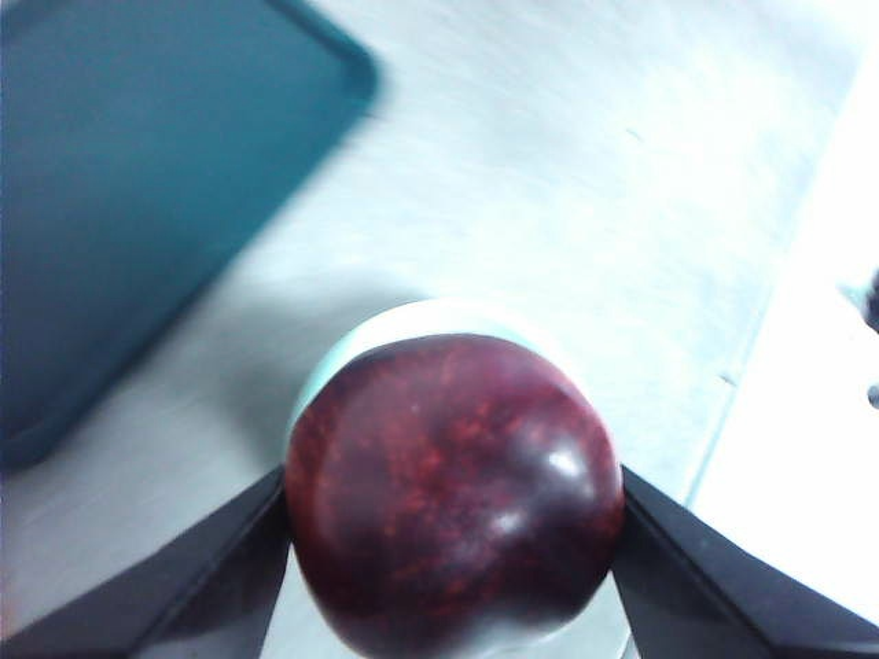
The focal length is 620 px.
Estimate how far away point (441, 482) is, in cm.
9.3
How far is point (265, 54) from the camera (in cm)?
33.0
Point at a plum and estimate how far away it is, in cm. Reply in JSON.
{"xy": [455, 494], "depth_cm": 9.2}
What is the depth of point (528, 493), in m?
0.094
